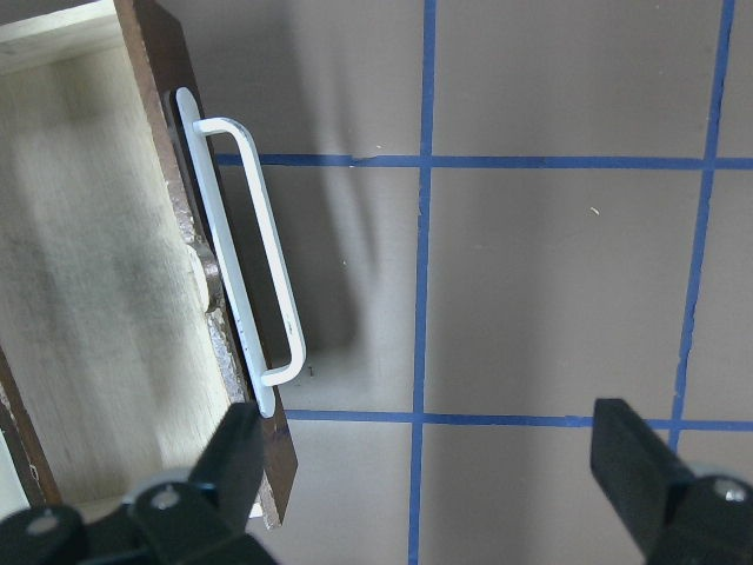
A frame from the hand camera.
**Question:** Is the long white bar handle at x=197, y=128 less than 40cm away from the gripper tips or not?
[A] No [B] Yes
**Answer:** [B]

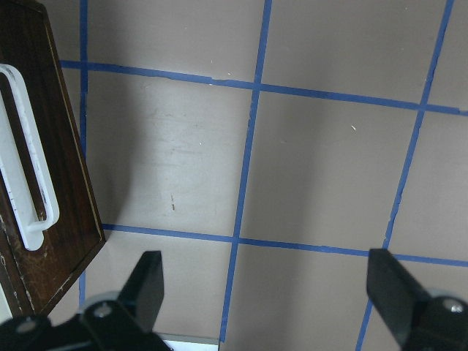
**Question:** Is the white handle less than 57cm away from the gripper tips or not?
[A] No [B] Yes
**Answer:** [B]

